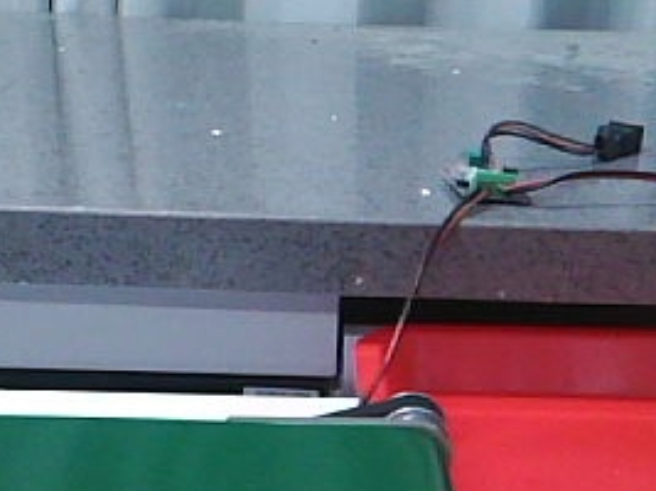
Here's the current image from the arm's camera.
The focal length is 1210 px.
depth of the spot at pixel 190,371 About 605 millimetres.
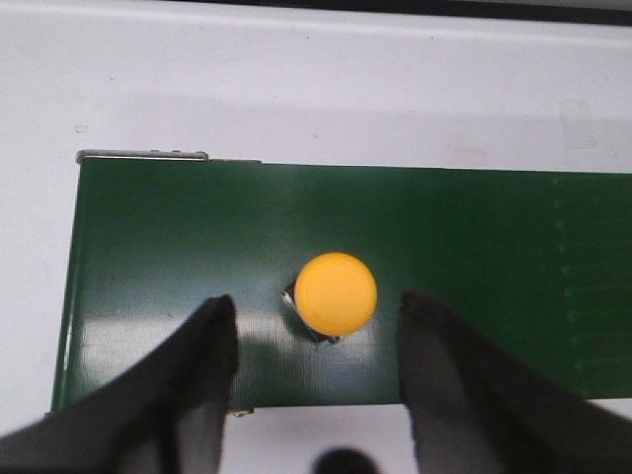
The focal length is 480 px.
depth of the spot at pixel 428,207 About 310 millimetres.
